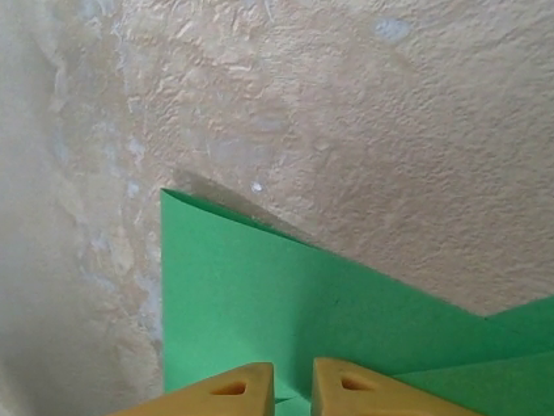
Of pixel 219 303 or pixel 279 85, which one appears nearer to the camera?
pixel 279 85

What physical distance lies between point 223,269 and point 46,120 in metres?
0.071

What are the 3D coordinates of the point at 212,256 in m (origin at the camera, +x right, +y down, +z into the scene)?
(-0.013, 0.009, 0.103)

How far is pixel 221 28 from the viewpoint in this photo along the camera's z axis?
3.50 inches

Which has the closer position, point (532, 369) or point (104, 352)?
point (532, 369)

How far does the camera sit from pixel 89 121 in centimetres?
12.4

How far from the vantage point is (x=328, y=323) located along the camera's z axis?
0.087 meters

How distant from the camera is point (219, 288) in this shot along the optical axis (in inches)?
4.09

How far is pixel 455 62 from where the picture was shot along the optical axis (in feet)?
0.211

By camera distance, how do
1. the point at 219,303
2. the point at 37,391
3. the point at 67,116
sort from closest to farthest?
1. the point at 219,303
2. the point at 67,116
3. the point at 37,391

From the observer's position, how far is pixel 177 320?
117 mm

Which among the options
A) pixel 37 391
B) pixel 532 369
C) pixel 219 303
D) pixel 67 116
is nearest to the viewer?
pixel 532 369

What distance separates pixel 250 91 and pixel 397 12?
0.097ft

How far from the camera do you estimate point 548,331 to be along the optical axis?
0.065 m

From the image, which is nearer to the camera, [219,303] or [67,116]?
[219,303]

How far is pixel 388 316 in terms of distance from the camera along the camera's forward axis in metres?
0.080

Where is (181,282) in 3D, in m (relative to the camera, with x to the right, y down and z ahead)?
(-0.020, 0.016, 0.112)

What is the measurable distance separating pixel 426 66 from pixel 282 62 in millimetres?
25

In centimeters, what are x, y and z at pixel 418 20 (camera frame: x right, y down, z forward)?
(1.9, -2.5, 6.6)

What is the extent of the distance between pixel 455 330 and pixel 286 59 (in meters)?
0.048

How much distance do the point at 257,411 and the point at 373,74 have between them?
5.0cm

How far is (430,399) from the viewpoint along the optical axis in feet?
0.245
